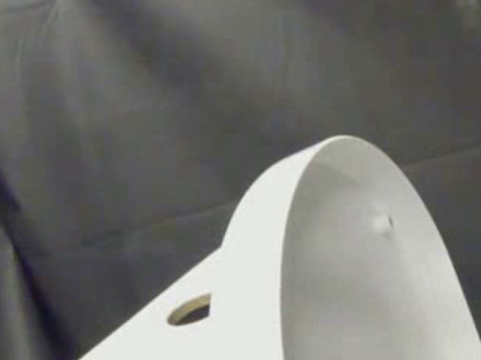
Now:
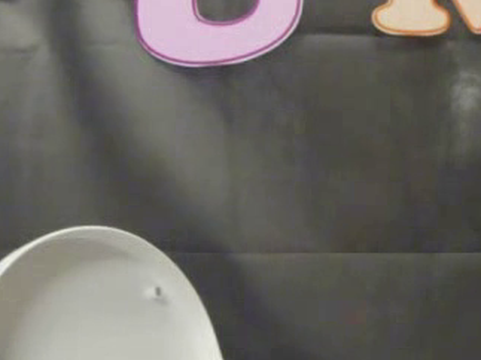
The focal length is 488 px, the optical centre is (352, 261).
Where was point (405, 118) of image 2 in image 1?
out of view
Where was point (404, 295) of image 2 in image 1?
out of view
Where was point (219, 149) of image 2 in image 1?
[336, 55]
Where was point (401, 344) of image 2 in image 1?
out of view
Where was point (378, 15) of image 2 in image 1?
out of view
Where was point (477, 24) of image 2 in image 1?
out of view
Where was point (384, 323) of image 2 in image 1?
out of view
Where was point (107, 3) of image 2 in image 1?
out of view
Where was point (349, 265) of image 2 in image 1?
out of view
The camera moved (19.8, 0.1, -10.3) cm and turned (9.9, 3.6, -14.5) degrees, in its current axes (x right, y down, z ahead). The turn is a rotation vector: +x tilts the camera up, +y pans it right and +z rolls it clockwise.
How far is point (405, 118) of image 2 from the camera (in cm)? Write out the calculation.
In image 1: out of view, so can't triangulate
Depth ≈ 67.2 cm
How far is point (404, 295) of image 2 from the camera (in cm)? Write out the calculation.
In image 1: out of view, so can't triangulate
Depth ≈ 74.8 cm
